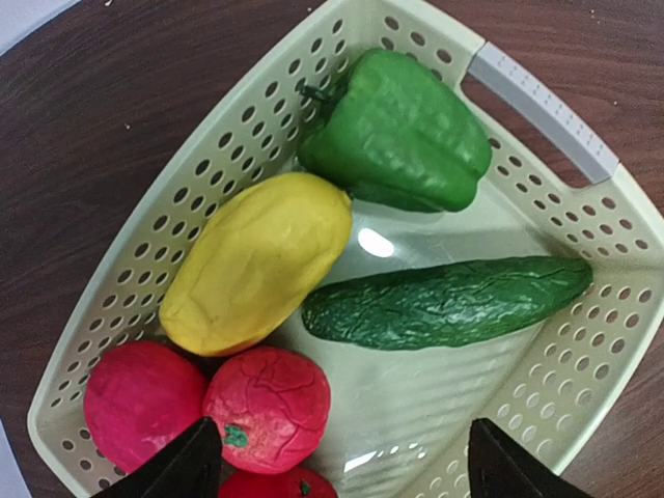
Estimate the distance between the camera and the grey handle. 11.8 cm
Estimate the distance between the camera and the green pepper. 13.5 cm
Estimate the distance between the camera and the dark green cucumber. 15.6 cm
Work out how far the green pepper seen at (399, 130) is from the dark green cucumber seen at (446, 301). 7.9 cm
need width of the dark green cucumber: 4.1 cm
